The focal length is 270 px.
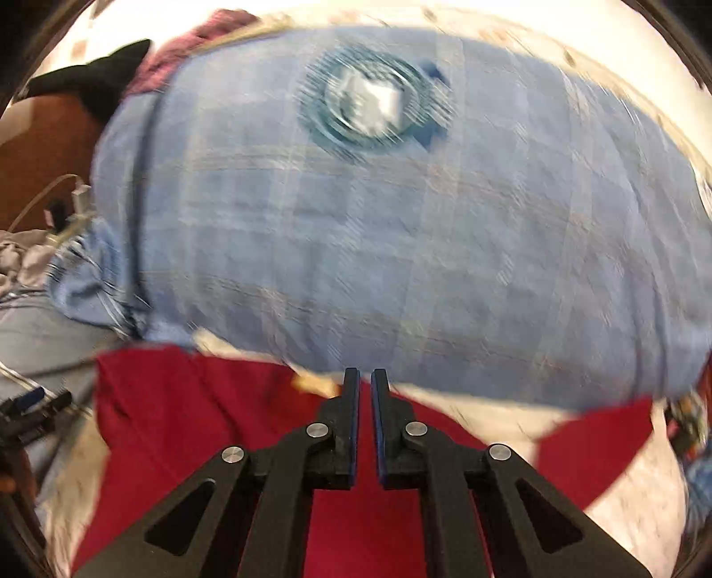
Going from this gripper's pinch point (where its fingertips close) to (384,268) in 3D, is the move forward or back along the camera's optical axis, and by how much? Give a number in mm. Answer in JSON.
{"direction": "forward", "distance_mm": 121}

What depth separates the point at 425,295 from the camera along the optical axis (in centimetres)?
25.0

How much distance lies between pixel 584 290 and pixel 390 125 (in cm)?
25.7

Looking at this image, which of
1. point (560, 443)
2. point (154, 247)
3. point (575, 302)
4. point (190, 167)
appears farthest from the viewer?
point (154, 247)

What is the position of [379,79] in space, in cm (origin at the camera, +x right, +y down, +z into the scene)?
(1.8, -21.9, 20.0)

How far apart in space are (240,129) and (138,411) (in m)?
0.325

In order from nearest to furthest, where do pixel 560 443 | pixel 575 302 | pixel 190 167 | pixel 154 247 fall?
pixel 560 443
pixel 575 302
pixel 190 167
pixel 154 247

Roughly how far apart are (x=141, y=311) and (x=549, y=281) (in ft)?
1.751

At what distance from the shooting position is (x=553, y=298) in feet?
0.746

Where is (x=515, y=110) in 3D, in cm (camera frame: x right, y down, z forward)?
(15.1, -19.2, 18.6)

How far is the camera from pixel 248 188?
0.249 metres

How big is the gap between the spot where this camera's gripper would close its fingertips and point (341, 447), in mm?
54

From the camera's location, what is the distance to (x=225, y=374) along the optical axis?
26.4 cm

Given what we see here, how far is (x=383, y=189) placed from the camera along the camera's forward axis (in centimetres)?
23.4

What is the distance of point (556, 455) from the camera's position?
0.608ft

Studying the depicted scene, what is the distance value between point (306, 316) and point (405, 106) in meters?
0.229

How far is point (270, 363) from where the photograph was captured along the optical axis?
0.289m

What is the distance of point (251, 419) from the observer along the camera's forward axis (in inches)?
8.88

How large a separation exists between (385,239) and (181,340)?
1.012 ft

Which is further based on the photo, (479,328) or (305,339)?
(305,339)

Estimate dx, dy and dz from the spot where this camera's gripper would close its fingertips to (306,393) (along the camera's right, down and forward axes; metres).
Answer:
(-0.057, 0.054, 0.137)

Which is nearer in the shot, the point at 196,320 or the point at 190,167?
the point at 190,167

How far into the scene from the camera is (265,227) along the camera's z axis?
0.255 meters

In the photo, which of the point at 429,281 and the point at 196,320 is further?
the point at 196,320

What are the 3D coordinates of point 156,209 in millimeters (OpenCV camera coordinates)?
(-272, -127, 272)

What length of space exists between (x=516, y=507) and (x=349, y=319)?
0.229 meters

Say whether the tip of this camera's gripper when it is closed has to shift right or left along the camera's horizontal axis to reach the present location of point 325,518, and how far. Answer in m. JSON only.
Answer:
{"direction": "left", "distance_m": 0.028}
